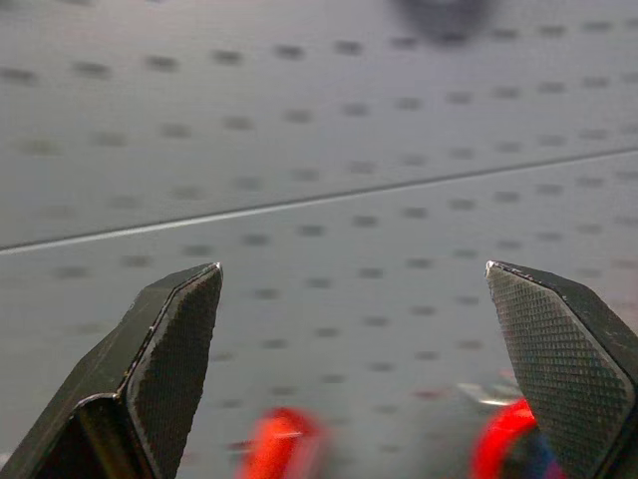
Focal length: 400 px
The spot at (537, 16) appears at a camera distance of 19.9 cm.
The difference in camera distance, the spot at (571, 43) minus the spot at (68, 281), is 2.8 cm.
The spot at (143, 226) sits 18.0 cm from the camera.
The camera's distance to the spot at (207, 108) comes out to 17.6 cm.
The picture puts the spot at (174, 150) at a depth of 17.7 cm.
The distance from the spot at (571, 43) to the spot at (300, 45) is 14.8 cm.
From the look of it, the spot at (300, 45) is 17.9 cm from the camera.
